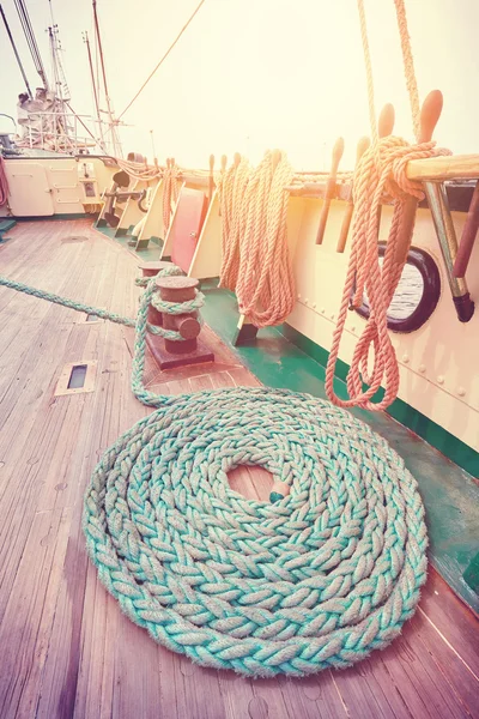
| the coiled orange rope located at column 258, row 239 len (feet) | 2.5 |
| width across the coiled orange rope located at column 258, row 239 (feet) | 0.9 |
